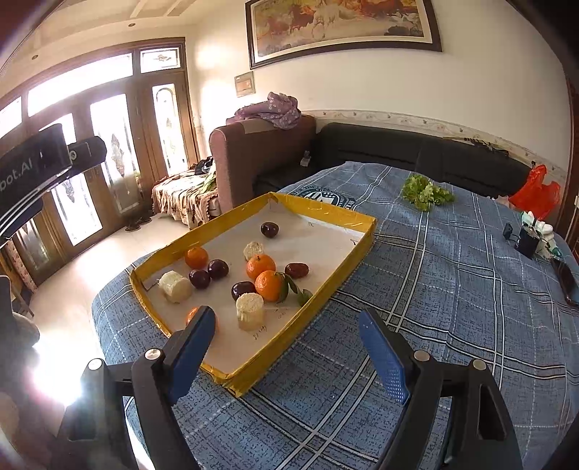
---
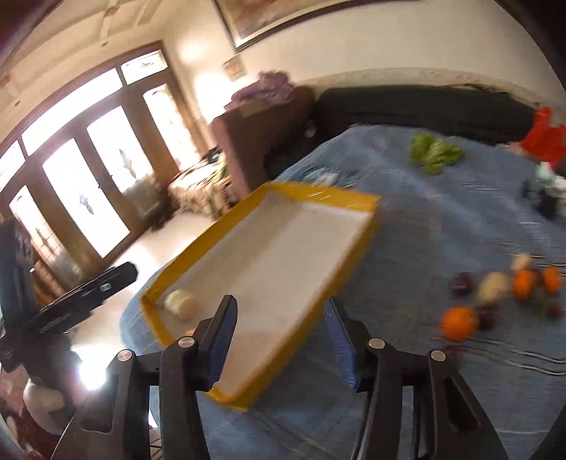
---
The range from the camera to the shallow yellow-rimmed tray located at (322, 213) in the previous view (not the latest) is 0.39 meters.
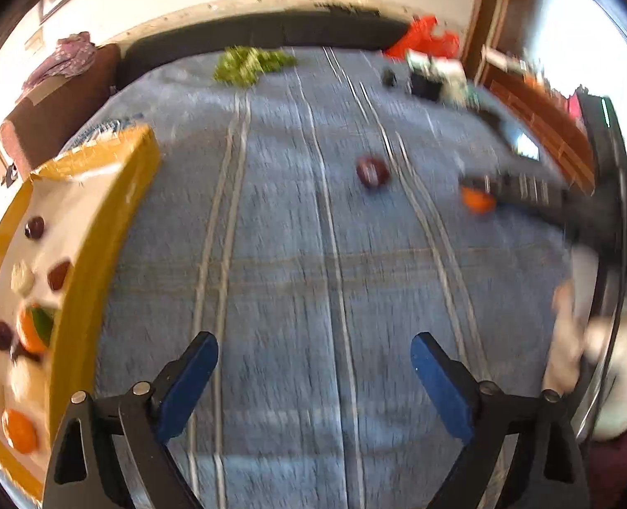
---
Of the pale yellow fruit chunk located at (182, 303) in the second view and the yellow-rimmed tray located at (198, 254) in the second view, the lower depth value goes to the pale yellow fruit chunk.
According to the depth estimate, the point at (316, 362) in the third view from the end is 0.19 meters from the camera.
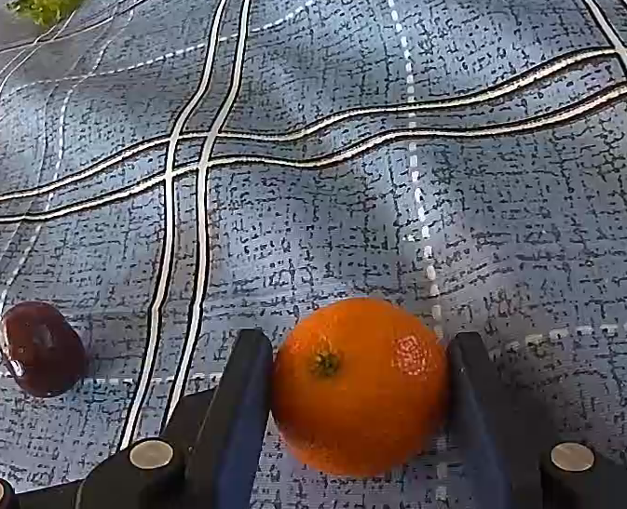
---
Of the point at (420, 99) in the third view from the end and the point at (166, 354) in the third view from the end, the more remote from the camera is the point at (420, 99) in the third view from the end.
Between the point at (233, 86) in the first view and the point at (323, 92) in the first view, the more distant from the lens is the point at (233, 86) in the first view.
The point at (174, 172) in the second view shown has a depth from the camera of 2.80 meters.
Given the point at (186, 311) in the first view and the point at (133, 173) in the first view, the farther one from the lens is the point at (133, 173) in the first view.
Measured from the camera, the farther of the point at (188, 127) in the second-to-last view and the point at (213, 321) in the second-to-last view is the point at (188, 127) in the second-to-last view.
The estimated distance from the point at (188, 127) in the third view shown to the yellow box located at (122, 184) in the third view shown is 0.13 meters.
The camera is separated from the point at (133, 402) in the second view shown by 0.04 meters.
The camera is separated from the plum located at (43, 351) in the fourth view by 0.15 meters.
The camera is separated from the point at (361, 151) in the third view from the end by 0.48 meters.
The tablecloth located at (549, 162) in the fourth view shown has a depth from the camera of 0.14 meters.
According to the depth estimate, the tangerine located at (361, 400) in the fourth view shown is 0.11 meters from the camera.
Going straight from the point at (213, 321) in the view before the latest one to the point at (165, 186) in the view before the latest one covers 0.14 meters.
